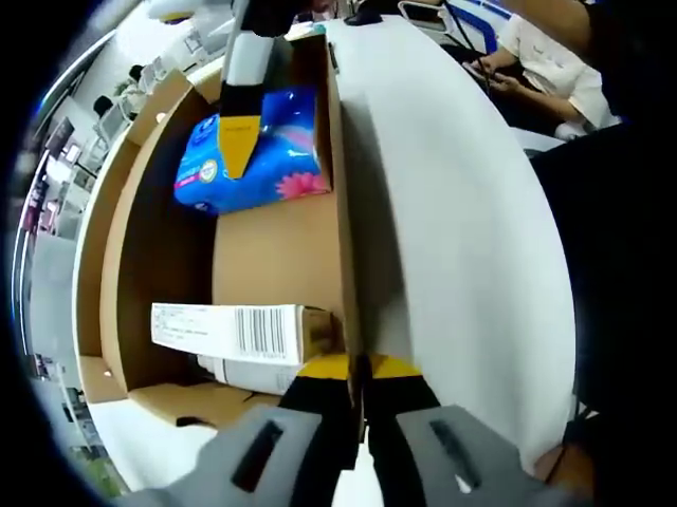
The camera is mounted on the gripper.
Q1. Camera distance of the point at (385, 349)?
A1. Roughly 5.8 inches.

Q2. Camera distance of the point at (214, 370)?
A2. Roughly 5.1 inches.

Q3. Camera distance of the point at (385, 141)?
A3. Roughly 7.6 inches.

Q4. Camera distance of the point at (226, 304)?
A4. Roughly 6.4 inches.

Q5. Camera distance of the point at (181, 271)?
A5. Roughly 5.9 inches.

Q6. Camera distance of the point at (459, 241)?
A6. Roughly 6.3 inches.

